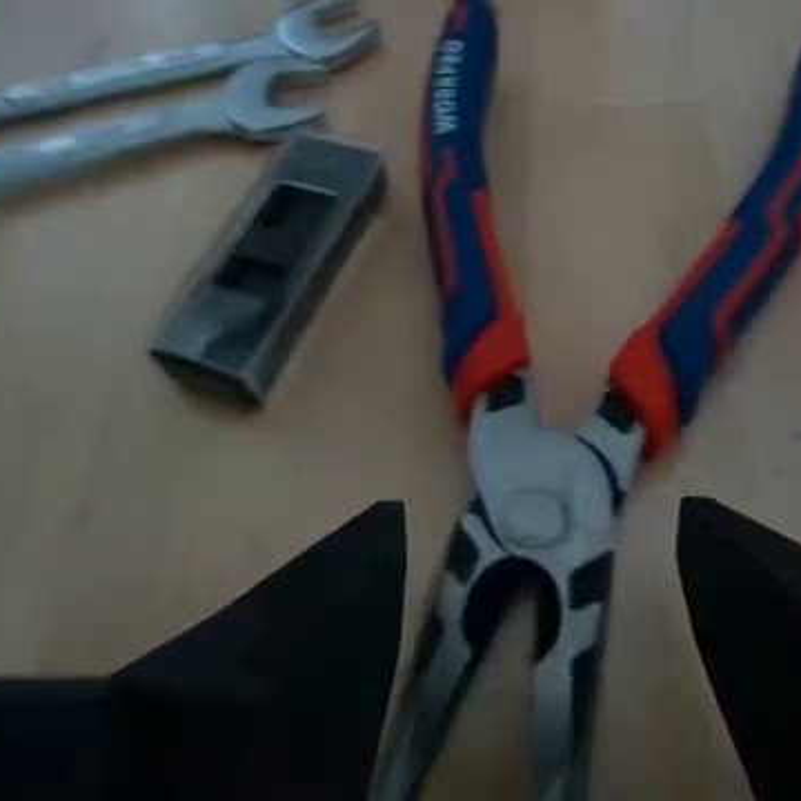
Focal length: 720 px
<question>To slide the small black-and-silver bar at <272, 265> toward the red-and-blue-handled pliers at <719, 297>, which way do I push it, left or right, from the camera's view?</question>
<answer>right</answer>
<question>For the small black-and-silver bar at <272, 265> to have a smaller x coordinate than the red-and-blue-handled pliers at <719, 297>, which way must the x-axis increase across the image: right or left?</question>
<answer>right</answer>
